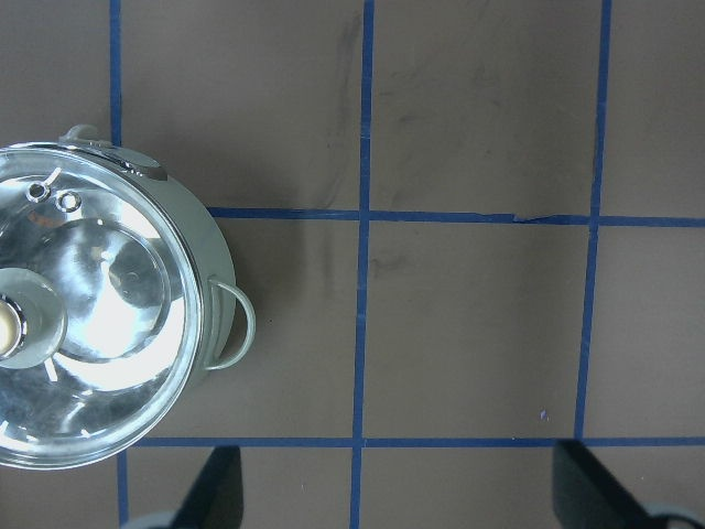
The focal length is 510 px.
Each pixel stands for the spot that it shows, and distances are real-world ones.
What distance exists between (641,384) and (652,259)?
134mm

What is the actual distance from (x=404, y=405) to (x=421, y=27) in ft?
1.253

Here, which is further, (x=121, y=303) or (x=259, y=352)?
(x=259, y=352)

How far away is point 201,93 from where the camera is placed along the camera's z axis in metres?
0.494

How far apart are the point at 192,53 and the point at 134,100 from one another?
72 millimetres

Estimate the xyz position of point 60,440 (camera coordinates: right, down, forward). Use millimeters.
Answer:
(-237, 142, 402)

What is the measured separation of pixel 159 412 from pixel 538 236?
1.277ft

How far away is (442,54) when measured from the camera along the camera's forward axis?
501 millimetres

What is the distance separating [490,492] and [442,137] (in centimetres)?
38.0

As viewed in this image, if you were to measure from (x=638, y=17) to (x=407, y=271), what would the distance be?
1.128ft

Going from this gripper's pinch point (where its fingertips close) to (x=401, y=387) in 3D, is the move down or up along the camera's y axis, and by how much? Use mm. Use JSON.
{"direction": "down", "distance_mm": 72}

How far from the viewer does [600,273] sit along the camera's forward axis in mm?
531

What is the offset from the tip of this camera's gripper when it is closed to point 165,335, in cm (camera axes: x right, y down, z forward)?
(-16.4, -0.1, 24.3)

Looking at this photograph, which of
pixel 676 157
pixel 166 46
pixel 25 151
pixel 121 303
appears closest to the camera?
pixel 25 151

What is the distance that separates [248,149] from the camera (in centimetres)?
50.1

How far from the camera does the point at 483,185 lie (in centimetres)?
51.6

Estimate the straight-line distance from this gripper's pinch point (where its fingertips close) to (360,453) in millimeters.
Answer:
405

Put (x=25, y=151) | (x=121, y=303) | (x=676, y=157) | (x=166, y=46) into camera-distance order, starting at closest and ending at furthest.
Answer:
(x=25, y=151) → (x=121, y=303) → (x=166, y=46) → (x=676, y=157)

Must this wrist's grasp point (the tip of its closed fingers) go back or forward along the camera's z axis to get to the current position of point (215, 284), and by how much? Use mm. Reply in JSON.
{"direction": "forward", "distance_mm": 245}

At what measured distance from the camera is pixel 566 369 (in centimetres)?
54.0

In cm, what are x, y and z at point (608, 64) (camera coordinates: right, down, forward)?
(25.0, -19.7, 50.9)

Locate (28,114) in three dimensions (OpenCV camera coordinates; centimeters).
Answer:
(-31.9, -14.2, 48.8)

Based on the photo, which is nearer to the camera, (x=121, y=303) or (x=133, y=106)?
(x=121, y=303)

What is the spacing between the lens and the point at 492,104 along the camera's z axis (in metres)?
0.508

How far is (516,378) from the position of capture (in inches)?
21.17

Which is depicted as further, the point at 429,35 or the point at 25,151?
the point at 429,35

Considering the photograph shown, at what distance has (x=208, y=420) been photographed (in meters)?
0.527
